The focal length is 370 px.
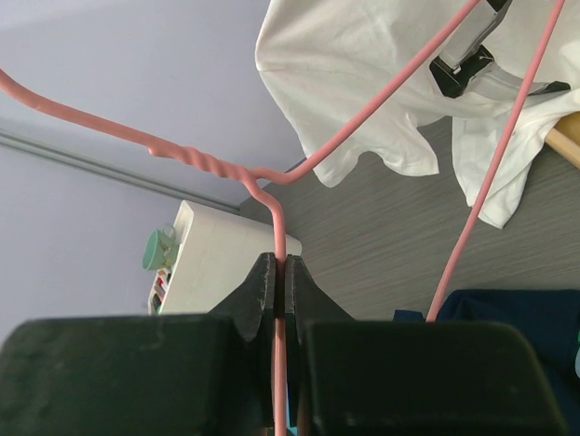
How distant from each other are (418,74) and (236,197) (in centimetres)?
81.8

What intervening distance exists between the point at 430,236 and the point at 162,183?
760 millimetres

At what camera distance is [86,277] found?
0.858 m

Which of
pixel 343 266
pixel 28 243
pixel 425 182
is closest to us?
pixel 425 182

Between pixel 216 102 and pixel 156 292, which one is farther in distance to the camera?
pixel 156 292

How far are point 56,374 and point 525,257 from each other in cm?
56.6

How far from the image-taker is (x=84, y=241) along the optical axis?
88.3cm

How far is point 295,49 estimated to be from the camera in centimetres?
34.0

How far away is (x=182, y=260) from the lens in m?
0.719

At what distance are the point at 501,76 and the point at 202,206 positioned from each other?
61.3 cm

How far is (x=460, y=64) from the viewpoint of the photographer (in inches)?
15.99

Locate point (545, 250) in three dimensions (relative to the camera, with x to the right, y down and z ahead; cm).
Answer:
(33.1, 4.2, 46.9)

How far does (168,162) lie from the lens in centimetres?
97.1

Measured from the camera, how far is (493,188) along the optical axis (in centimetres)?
51.4

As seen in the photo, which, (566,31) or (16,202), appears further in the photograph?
(16,202)

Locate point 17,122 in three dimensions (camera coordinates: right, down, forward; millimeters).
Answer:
(-619, -217, 815)

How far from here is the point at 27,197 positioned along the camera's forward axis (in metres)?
0.841
